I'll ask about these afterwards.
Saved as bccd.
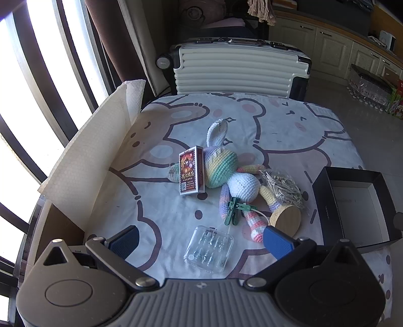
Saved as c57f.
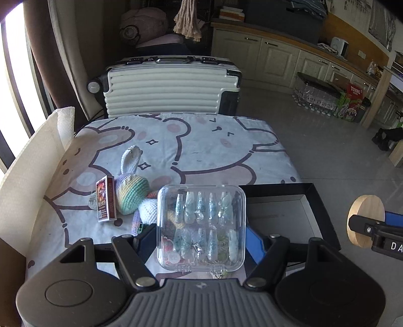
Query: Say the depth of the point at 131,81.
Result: 0.500 m
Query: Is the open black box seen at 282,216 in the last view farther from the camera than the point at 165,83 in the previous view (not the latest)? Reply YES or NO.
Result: NO
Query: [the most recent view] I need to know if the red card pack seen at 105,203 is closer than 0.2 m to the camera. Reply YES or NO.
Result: NO
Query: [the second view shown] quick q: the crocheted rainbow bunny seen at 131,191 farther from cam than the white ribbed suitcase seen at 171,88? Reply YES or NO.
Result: NO
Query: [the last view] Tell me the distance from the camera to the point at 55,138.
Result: 0.422 m
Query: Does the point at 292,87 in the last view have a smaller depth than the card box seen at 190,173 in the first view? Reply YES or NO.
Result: NO
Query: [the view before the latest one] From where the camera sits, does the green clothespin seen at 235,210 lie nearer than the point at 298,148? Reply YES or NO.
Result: YES
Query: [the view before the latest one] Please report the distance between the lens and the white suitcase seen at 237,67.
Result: 0.514 m
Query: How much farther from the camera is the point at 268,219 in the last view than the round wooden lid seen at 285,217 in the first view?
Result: 0.075 m
